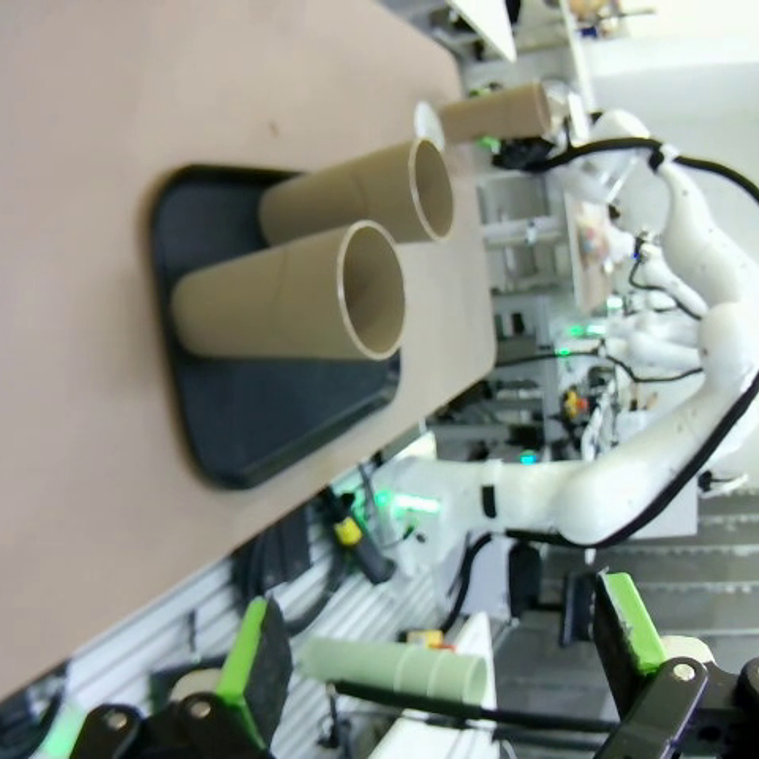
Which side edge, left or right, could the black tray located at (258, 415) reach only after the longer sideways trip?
Right.

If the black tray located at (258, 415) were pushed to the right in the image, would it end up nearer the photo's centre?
Yes.

